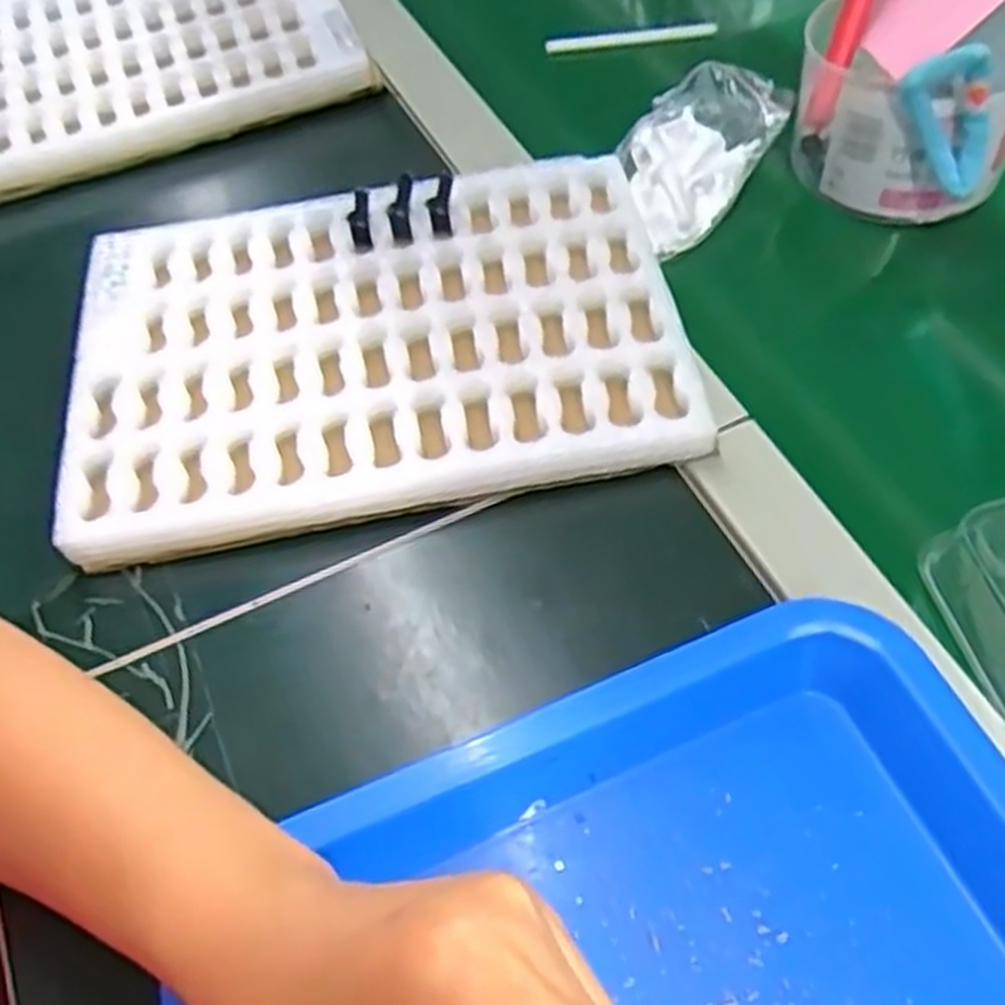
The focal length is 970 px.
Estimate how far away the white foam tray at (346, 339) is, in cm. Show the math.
Edges: (58, 468), (693, 347)
Actual size ≈ 30.3 cm
Size in pixels = sqrt((693 - 58)^2 + (468 - 347)^2) = 646 px
Distance = focal length * actual size / size in pixels = 970 * 30.3 / 646 = 45.5 cm
